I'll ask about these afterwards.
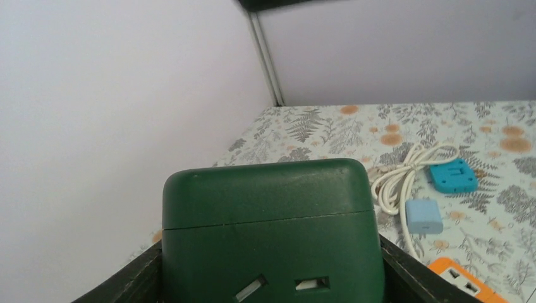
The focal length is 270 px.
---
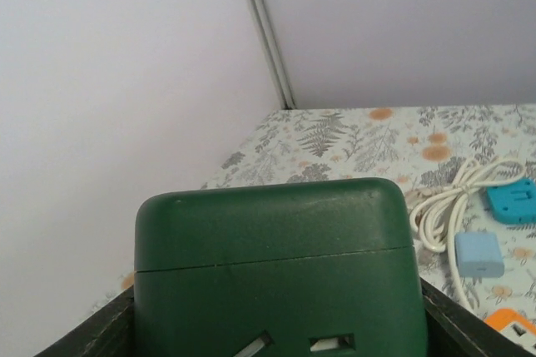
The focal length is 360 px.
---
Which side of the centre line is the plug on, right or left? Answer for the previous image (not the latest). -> Right
